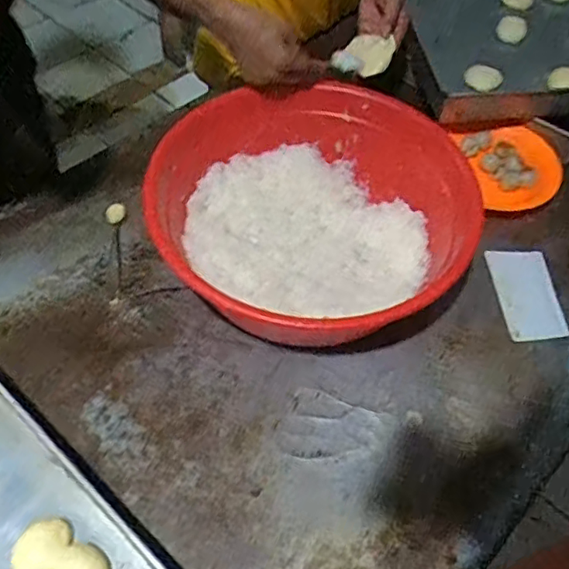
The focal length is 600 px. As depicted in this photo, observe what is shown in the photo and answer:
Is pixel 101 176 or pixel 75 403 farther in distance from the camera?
pixel 101 176

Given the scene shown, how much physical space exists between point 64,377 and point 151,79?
6.161ft

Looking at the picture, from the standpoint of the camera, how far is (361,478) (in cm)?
70.2

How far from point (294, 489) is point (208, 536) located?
10.9 centimetres

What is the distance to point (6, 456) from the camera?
68.8 cm

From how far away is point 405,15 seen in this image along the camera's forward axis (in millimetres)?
862

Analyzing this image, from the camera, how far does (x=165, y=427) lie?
72.2 centimetres

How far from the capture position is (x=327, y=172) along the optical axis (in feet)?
3.061

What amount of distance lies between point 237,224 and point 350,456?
0.365 m

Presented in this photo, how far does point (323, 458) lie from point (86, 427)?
11.34 inches

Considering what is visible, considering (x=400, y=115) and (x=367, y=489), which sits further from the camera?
(x=400, y=115)

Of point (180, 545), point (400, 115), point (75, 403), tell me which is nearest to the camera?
point (180, 545)

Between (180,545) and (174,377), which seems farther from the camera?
(174,377)

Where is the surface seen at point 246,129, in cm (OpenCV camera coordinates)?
(-6.5, -26.8, 102.7)

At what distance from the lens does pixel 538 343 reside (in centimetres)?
81.5

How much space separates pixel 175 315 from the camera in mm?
818

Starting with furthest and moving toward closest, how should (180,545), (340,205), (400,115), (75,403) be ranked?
(340,205)
(400,115)
(75,403)
(180,545)

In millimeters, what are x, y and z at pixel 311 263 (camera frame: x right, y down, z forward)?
(38, -30, 849)

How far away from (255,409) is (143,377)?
0.153 metres

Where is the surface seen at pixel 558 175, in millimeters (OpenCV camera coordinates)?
(439, -175, 955)

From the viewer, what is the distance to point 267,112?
3.194 feet

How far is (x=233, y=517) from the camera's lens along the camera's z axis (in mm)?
662

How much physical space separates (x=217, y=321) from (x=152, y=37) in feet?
5.759
